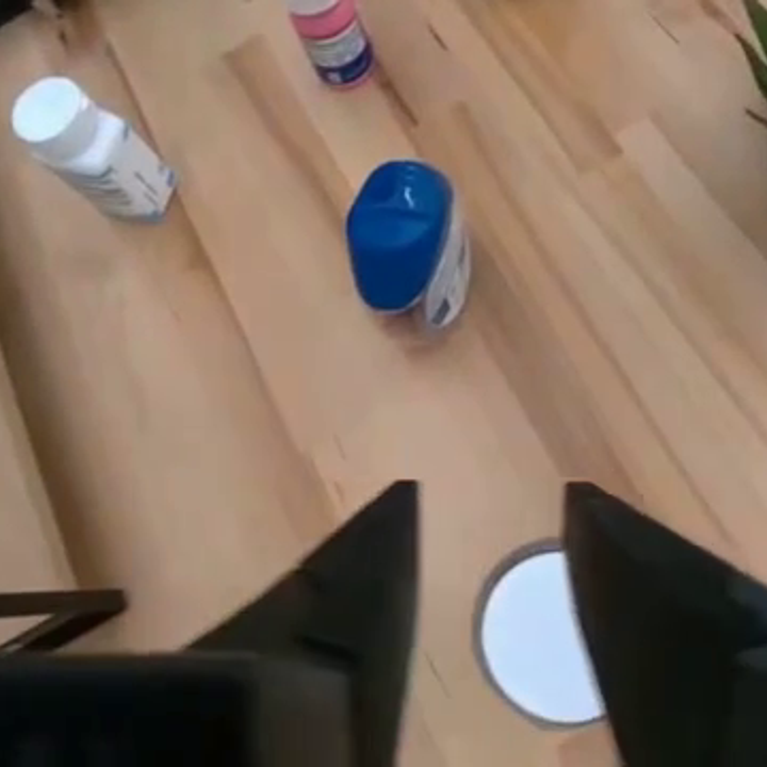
If I exchange the positions of the white bottle seen at (x=86, y=145) and the blue bottle seen at (x=403, y=226), which way does the white bottle seen at (x=86, y=145) travel in this photo, left or right? right
To bring the blue bottle seen at (x=403, y=226) into the middle of the view after focusing on the white bottle seen at (x=86, y=145), should I tell the operator to pan left or right? right
If the robot must leave behind whichever item appears nearer the top of the photo, which of the blue bottle seen at (x=403, y=226) or the pinkish bottle seen at (x=318, y=33) does it take? the blue bottle
